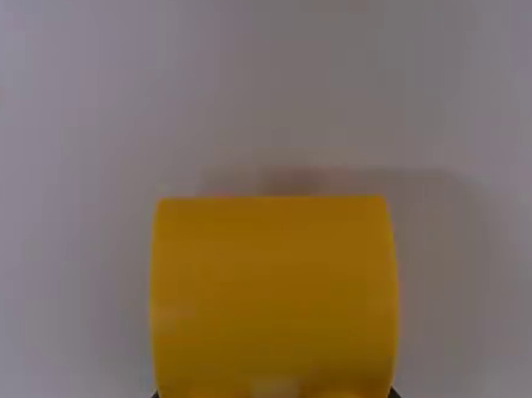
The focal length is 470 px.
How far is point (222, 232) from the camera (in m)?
0.066
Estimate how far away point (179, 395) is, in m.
0.065
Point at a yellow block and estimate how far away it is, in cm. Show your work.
Pixel: (275, 291)
Opposite edges: (154, 350), (396, 347)
Apparent size = √((396 - 154)² + (350 - 347)²) = 242 px
Real size ≈ 3.4 cm
Depth = focal length · real size / apparent size = 470 · 3.4 / 242 = 6.6 cm
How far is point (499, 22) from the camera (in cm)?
6.6
